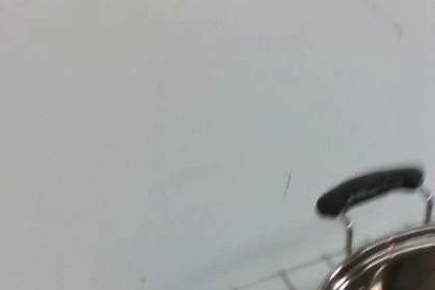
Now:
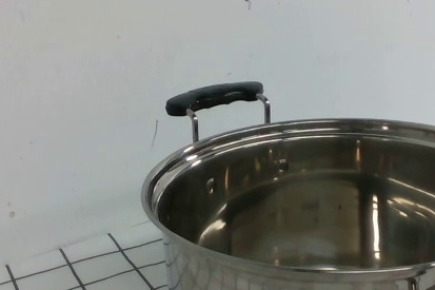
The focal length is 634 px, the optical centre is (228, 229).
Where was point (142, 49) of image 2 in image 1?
[280, 109]
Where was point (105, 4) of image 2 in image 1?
[244, 70]
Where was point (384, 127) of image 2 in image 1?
out of view
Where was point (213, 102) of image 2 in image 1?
[368, 195]
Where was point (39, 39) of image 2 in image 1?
[174, 115]
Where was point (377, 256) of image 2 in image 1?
out of view
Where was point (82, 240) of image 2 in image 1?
out of view
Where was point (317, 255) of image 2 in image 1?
out of view
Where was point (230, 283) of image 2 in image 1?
out of view
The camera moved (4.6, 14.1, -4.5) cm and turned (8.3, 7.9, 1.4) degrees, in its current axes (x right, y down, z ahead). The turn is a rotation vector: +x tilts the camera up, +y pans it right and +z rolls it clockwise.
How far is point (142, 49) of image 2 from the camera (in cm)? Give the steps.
Match in image 1: (280, 109)
Lens distortion: small
With the camera's turn undone = (280, 109) rotated by (-8.3, -7.9, -1.4) degrees = (190, 202)
Parallax in y = 202 − 49 = 153 px
Pixels from centre = 202 − 229 = -27 px
Depth = (focal length × move down − pixels from centre × move ahead) ÷ parallax = (634 × 14.1 − (-27) × (-4.5)) ÷ 153 = (8939.4 − 121.5) ÷ 153 = 8817.9 ÷ 153 = 57.6 cm
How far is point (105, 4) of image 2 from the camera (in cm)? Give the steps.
Match in image 1: (244, 70)
Lens distortion: small
With the camera's turn undone = (244, 70) rotated by (-8.3, -7.9, -1.4) degrees = (154, 165)
Parallax in y = 165 − 4 = 161 px
Pixels from centre = 165 − 229 = -64 px
Depth = (focal length × move down − pixels from centre × move ahead) ÷ parallax = (634 × 14.1 − (-64) × (-4.5)) ÷ 161 = (8939.4 − 288) ÷ 161 = 8651.4 ÷ 161 = 53.7 cm
